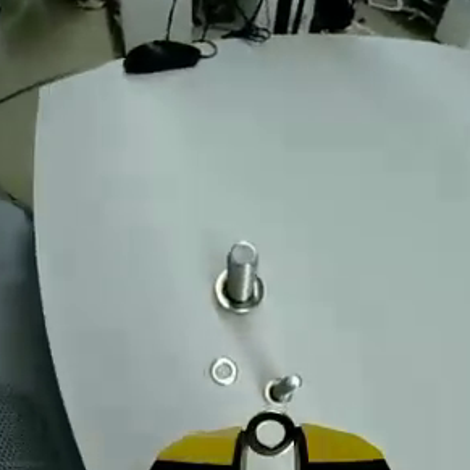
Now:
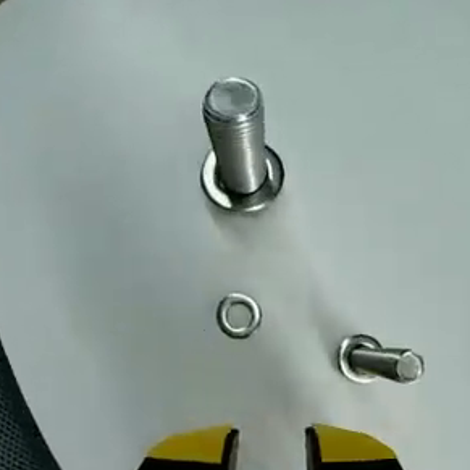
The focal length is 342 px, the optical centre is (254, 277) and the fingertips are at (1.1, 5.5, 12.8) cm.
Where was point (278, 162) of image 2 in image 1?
[261, 285]
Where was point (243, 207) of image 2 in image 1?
[235, 309]
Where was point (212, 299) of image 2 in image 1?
[207, 360]
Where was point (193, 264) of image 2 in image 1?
[199, 337]
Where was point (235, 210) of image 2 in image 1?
[230, 310]
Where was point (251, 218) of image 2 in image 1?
[240, 316]
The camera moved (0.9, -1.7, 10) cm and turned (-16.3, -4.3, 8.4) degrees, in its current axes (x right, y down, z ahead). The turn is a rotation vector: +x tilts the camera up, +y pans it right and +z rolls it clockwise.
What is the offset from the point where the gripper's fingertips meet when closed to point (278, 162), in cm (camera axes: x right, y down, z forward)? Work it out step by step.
Same point in image 1: (261, 285)
Lens distortion: too large to triangulate
Depth by eye ≈ 14.5 cm
Right of the camera ≈ 1.1 cm
Down from the camera ≈ -5.1 cm
From the fingertips = (right, down, depth) - fingertips = (1.1, -5.1, 14.5) - (1.1, 5.5, 12.8) = (0.0, -10.6, 1.7) cm
Between the fingers? no
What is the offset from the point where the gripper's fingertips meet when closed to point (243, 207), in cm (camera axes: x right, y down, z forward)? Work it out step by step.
Same point in image 1: (235, 309)
Lens distortion: too large to triangulate
Depth by eye ≈ 14.5 cm
Right of the camera = (x - centre x) * depth / focal length = (243 - 254) * 14.5 / 342 = -0.5 cm
Down from the camera = (y - centre y) * depth / focal length = (207 - 277) * 14.5 / 342 = -3.0 cm
From the fingertips = (right, down, depth) - fingertips = (-0.5, -3.0, 14.5) - (1.1, 5.5, 12.8) = (-1.6, -8.5, 1.7) cm
Between the fingers? no
